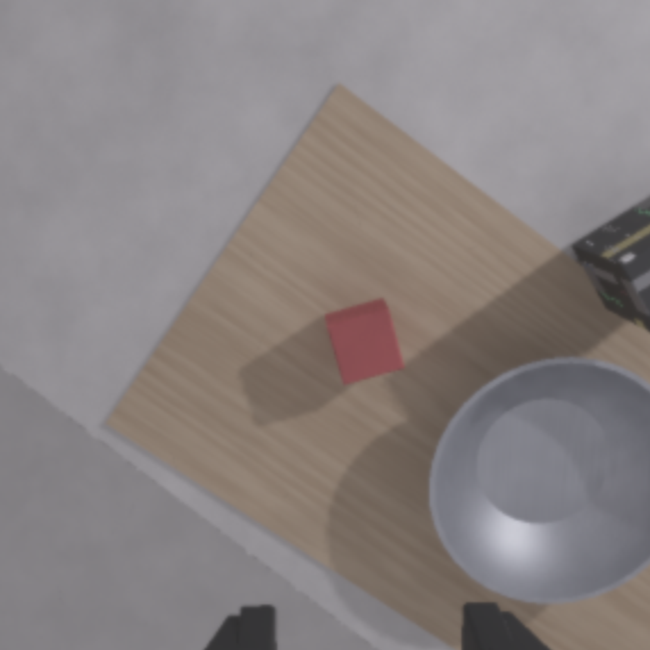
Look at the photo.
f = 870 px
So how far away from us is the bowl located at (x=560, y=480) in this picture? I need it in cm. Its depth is about 49.2 cm.
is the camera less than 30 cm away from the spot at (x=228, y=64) Nope
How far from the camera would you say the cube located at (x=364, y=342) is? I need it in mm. I'd say 443 mm.
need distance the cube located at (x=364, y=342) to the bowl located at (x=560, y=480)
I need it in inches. It's about 5.8 in.
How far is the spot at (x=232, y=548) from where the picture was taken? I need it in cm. It's about 115.9 cm away.
